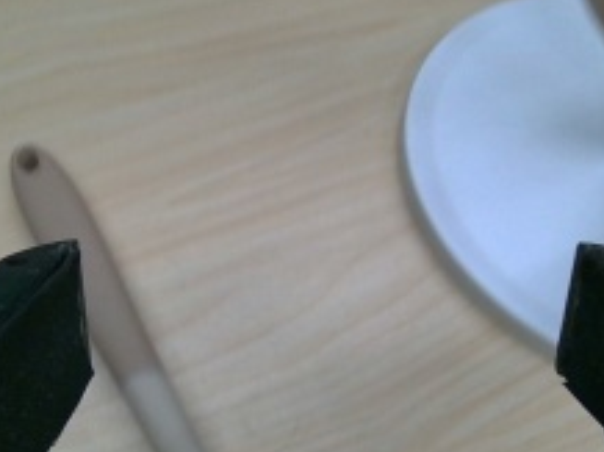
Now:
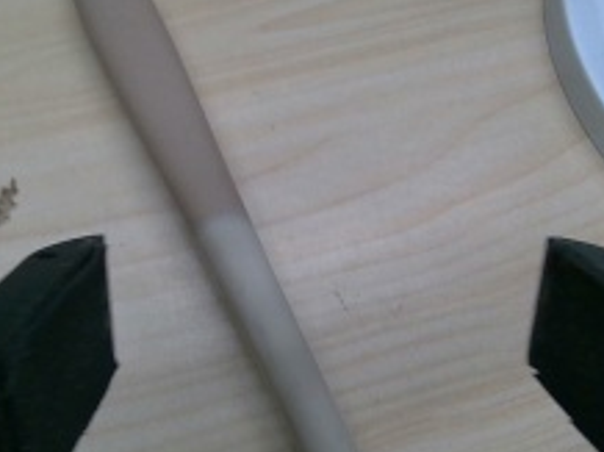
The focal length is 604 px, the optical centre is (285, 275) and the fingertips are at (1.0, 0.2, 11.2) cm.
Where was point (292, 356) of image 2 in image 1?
out of view
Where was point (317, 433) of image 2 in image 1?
out of view
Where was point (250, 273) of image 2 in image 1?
[165, 415]
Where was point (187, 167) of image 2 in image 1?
[110, 334]
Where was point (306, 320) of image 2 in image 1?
[217, 448]
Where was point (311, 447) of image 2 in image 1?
out of view
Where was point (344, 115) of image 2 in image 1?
[241, 270]
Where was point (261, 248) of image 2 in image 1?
[175, 392]
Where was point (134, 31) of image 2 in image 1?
[64, 222]
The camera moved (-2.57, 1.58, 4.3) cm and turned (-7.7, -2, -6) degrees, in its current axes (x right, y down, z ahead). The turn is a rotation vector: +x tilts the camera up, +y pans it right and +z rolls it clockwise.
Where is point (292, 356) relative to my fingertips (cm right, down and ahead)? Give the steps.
Same point in image 1: out of view, so can't triangulate
Depth ~ 14.9 cm
Right of the camera = (x - centre x) * depth / focal length = (292 - 285) * 14.9 / 604 = 0.2 cm
Down from the camera = (y - centre y) * depth / focal length = (356 - 275) * 14.9 / 604 = 2.0 cm
Offset = (right, down, depth) - fingertips = (0.2, 2.0, 14.9) - (1.0, 0.2, 11.2) = (-0.8, 1.8, 3.7) cm
If I closed now, would that point be between the fingertips? no
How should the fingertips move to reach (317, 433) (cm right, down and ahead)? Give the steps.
Same point in image 1: out of view, so can't triangulate
Depth ~ 14.4 cm
Right of the camera = (x - centre x) * depth / focal length = (317 - 285) * 14.4 / 604 = 0.8 cm
Down from the camera = (y - centre y) * depth / focal length = (433 - 275) * 14.4 / 604 = 3.8 cm
Offset = (right, down, depth) - fingertips = (0.8, 3.8, 14.4) - (1.0, 0.2, 11.2) = (-0.2, 3.6, 3.2) cm
If I closed now, would that point be between the fingertips? no
